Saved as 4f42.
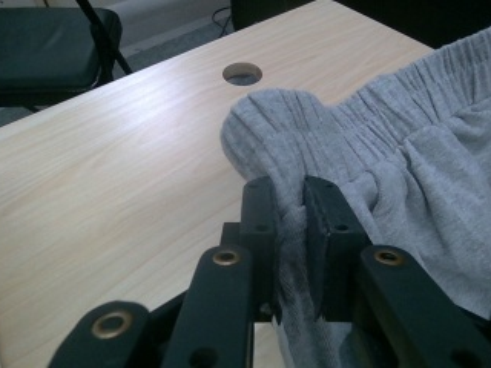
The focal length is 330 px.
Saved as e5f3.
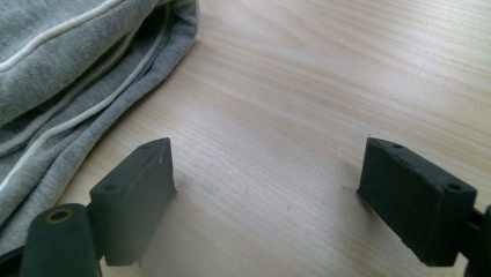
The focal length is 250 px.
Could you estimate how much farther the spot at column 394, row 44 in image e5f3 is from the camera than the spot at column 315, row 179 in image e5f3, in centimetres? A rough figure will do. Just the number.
4
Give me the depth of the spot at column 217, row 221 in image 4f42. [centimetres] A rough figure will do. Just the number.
29
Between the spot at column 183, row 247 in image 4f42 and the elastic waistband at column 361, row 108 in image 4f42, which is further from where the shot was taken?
spot at column 183, row 247 in image 4f42
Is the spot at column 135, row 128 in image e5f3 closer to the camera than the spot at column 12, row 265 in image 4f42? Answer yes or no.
yes
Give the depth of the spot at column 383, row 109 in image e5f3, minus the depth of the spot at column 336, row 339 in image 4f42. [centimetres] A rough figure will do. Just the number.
4
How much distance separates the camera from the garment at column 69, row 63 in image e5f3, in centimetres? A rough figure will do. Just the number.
10
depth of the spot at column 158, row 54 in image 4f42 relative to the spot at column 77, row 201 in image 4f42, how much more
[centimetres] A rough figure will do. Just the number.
136
